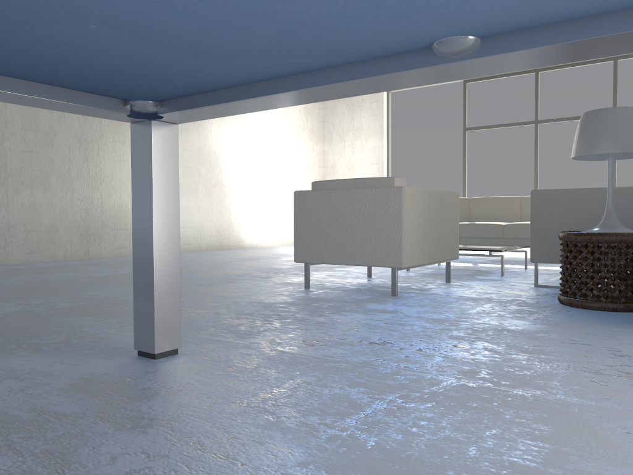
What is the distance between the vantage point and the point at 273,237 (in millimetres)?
8466

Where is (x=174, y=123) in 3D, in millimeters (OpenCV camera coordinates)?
(-438, -350, 1684)

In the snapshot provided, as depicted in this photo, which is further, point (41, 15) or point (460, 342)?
point (460, 342)

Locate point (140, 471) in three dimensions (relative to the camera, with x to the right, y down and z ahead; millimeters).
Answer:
(-296, 392, 919)

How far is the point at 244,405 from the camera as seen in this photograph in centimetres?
124

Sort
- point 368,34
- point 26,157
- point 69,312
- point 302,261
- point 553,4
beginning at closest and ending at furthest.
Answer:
point 553,4, point 368,34, point 69,312, point 302,261, point 26,157

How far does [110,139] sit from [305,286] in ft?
12.6

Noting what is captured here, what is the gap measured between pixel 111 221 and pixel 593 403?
18.9 ft

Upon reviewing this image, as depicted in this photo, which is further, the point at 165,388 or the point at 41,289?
the point at 41,289

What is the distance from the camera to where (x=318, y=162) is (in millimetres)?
9404

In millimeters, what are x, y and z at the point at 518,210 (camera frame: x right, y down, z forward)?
(2168, -288, 5872)

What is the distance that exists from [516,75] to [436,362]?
7.12 m

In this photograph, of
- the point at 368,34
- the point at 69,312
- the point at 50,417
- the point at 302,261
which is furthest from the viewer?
the point at 302,261

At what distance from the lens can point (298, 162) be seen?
8.94m

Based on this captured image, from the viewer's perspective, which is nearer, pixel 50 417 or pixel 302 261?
pixel 50 417

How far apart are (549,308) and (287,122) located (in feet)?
22.0

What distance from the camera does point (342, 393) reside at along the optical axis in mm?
1328

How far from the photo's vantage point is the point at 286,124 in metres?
8.68

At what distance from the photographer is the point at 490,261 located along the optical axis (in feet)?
17.3

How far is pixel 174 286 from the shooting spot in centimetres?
170

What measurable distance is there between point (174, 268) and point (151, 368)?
1.03ft

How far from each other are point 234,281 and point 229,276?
295 millimetres

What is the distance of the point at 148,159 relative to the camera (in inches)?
64.2
